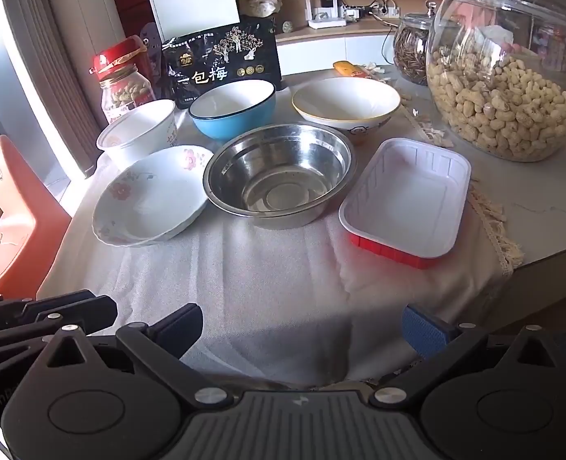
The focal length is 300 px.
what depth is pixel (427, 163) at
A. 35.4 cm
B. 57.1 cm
A
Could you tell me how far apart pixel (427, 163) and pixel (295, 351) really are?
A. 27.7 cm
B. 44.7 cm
A
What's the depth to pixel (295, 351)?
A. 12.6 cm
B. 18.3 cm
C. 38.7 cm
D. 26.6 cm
D
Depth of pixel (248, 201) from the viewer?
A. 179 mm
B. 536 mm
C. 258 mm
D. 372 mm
D
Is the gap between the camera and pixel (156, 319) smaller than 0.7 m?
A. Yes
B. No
A
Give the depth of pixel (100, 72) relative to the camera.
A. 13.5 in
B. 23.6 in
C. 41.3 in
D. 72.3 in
C
